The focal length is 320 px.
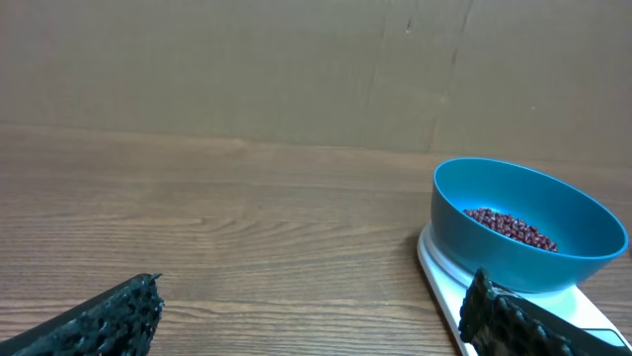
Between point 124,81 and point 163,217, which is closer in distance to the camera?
point 163,217

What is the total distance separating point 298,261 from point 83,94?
49.7cm

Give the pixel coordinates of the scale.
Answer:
(444,282)

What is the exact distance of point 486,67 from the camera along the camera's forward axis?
0.586m

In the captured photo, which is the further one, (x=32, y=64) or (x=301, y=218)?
(x=32, y=64)

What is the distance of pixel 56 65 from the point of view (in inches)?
20.69

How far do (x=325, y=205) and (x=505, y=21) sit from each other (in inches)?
17.76

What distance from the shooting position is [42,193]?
39.7 cm

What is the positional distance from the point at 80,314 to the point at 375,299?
282 millimetres

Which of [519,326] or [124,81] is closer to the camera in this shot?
[519,326]

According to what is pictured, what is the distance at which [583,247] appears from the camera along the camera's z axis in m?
0.310

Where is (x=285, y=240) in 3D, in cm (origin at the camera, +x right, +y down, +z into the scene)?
(-3.7, 7.2, 37.1)

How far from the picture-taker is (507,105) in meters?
0.625

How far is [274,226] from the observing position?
1.282 ft

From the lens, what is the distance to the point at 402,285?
1.086ft

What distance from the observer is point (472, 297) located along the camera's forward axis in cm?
9.3

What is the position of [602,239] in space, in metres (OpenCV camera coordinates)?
(0.261, 0.056, 0.290)

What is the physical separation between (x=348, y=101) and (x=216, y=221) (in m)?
0.336

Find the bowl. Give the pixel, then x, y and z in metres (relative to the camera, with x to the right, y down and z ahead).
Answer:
(523, 226), at (0.225, 0.052, 0.347)
